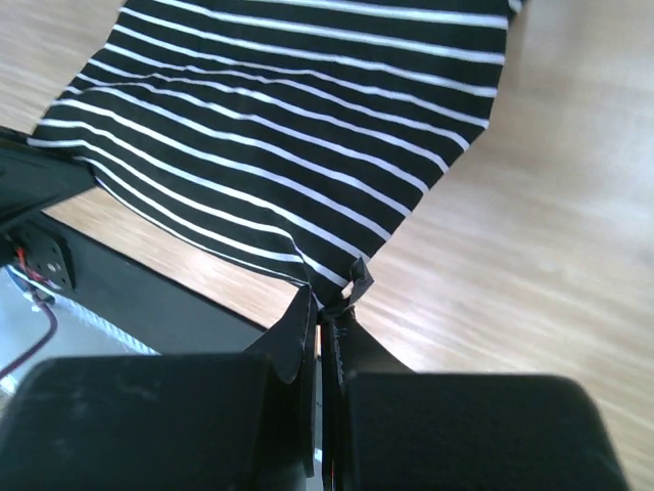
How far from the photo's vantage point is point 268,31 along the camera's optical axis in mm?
173

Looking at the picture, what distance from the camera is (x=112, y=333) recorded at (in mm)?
439

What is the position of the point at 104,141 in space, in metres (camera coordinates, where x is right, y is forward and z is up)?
(-0.098, 0.173, 0.045)

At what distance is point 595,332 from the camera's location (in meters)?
0.189

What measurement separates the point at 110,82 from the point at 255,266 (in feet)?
0.381

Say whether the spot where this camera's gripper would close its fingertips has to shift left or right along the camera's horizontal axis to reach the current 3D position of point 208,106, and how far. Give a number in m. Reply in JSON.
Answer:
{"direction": "left", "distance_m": 0.047}

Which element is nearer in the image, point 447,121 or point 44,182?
point 447,121

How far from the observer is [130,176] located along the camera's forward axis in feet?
0.564

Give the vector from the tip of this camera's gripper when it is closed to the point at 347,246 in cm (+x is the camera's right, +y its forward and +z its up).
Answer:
(1.0, -1.0, 1.8)

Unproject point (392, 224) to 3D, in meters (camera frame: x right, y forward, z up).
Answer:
(0.023, 0.146, 0.007)

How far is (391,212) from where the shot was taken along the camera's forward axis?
0.477 feet

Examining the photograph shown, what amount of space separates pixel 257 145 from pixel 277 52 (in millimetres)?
49

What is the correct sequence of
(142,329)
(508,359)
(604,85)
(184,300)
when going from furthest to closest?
(142,329)
(184,300)
(508,359)
(604,85)

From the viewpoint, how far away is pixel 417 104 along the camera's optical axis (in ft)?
0.515

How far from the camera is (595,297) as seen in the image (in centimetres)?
18.1

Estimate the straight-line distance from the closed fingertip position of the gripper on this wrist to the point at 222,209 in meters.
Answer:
0.050

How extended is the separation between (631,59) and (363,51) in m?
0.095

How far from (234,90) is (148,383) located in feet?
0.519

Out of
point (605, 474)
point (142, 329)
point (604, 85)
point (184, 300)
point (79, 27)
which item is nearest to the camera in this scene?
point (605, 474)

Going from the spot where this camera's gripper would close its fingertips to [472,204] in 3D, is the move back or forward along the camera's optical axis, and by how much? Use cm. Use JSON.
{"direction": "forward", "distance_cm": 3.8}

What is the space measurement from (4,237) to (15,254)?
2.2cm

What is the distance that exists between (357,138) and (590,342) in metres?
0.151

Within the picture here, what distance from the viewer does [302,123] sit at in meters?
0.158

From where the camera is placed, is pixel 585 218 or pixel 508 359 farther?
pixel 508 359

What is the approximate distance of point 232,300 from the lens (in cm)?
31.3

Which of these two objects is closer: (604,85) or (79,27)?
(604,85)

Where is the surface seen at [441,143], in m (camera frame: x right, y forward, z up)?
(0.043, 0.153, 0.039)
